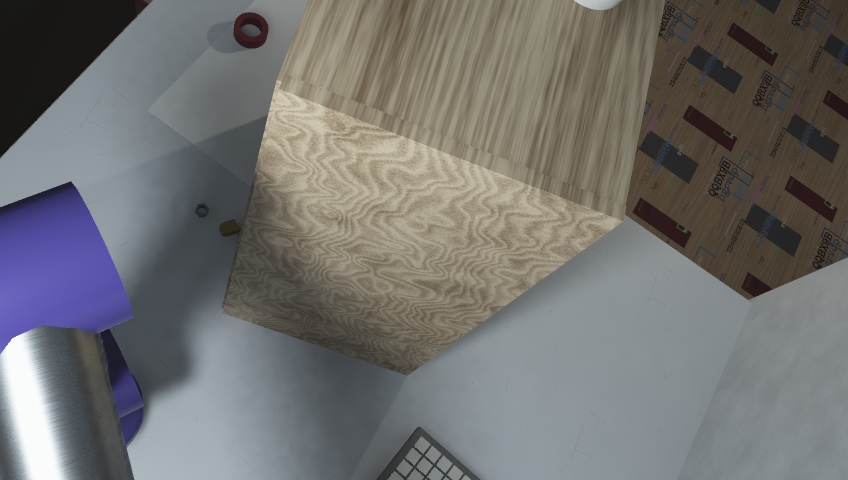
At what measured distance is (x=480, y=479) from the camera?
116.1 cm

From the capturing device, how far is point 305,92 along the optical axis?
1.937 ft

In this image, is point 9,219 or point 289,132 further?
point 289,132

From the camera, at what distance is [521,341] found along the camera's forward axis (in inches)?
48.87

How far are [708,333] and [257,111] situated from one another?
74.8cm

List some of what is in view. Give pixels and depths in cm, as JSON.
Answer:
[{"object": "plug", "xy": [230, 227], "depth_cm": 116.6}]

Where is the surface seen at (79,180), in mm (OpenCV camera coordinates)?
(-450, -78, 1144)

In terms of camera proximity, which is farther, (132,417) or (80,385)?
(132,417)

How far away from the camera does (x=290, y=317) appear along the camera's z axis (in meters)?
1.07

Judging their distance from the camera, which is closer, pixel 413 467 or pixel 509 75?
pixel 509 75

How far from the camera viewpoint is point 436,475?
112.9 centimetres

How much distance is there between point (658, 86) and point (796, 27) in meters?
0.56

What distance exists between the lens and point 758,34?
8.335 feet

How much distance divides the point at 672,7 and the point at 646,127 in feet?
1.35

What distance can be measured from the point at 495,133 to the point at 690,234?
1.75 metres

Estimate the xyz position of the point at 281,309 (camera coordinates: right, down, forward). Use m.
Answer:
(-0.171, 0.084, 1.053)

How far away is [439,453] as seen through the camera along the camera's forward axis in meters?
1.14

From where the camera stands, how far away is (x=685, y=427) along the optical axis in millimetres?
1268
